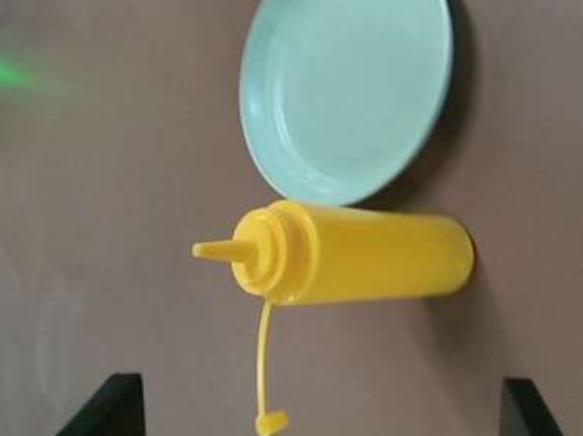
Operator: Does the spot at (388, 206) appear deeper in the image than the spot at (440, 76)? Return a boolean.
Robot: true
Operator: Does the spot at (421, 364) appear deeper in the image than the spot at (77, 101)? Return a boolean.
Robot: false
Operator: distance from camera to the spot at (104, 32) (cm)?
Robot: 73.3 cm
